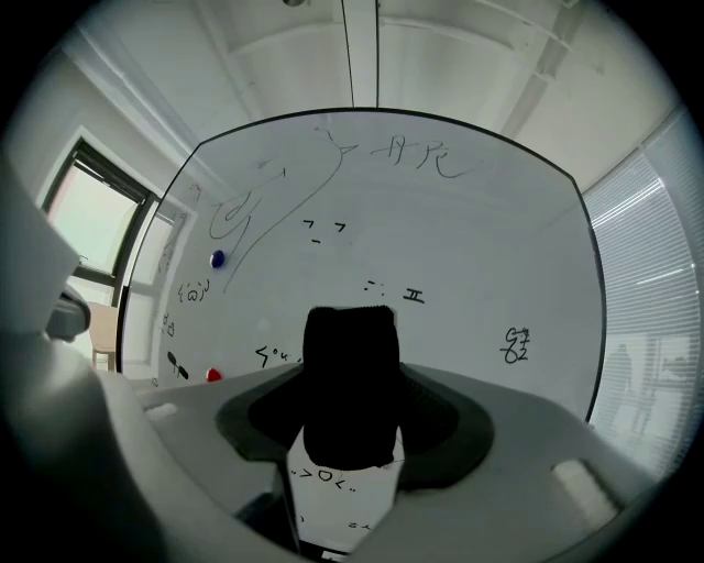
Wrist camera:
the depth at the spot at (498, 224)?
[A] 184 millimetres [B] 279 millimetres
Answer: A
the depth at the spot at (320, 202)?
[A] 223 millimetres [B] 459 millimetres
Answer: A
the depth at the spot at (218, 372)?
[A] 183 millimetres [B] 114 millimetres
Answer: A
the depth at the spot at (451, 211)?
[A] 416 millimetres [B] 286 millimetres [C] 605 millimetres [D] 196 millimetres
Answer: D
the depth at the spot at (398, 293)?
[A] 121 millimetres [B] 181 millimetres
Answer: B
